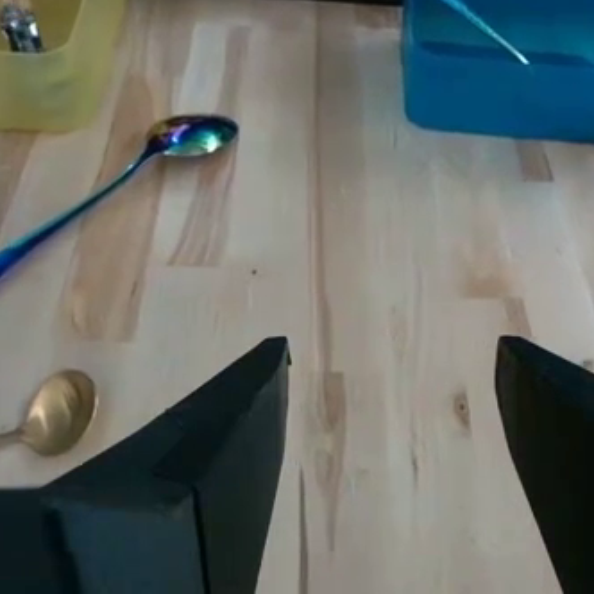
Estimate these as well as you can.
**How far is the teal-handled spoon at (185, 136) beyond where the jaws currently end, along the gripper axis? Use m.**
0.281 meters

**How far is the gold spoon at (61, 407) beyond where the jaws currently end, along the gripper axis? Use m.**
0.135 meters

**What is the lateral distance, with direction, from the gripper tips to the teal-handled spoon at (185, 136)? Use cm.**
left 11.7 centimeters

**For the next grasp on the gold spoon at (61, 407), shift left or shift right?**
left

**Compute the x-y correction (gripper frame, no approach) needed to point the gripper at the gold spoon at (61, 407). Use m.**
left 0.147 meters, down 0.102 meters

